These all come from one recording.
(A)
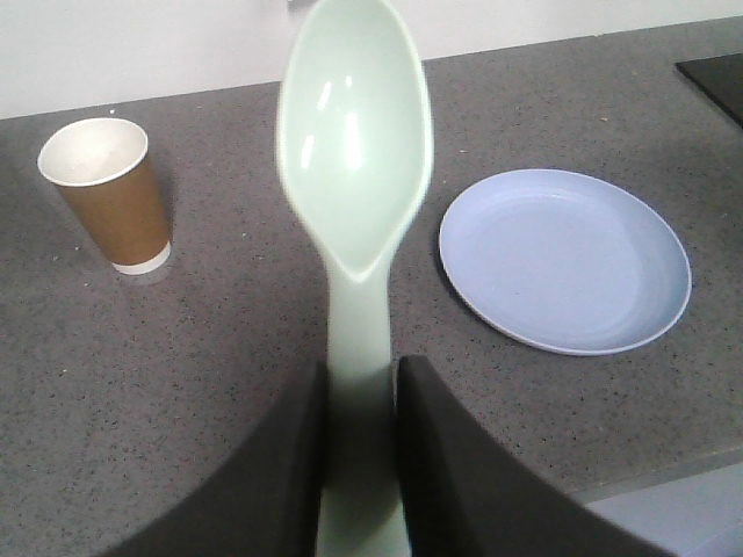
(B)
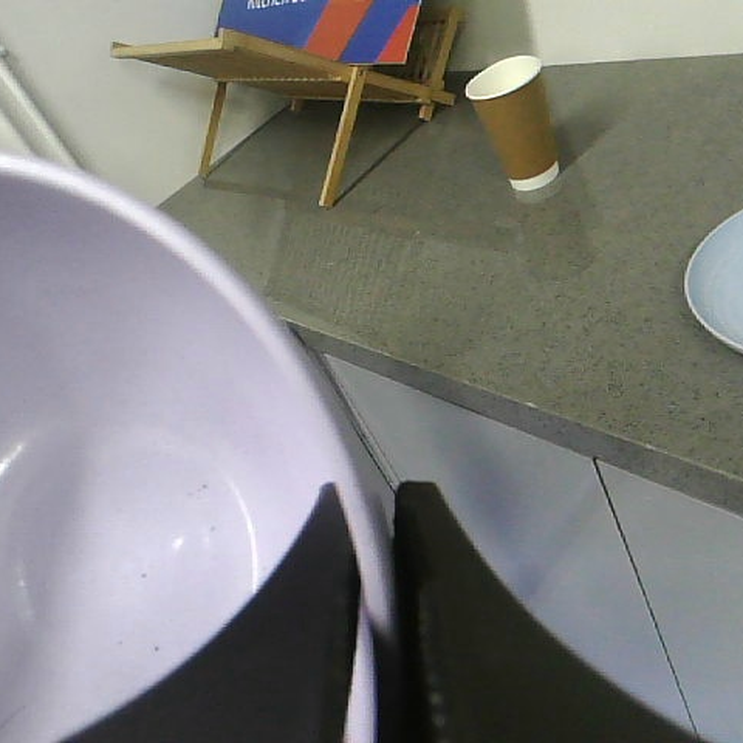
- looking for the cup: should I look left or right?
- Right.
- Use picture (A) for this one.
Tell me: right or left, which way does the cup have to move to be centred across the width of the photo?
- Right.
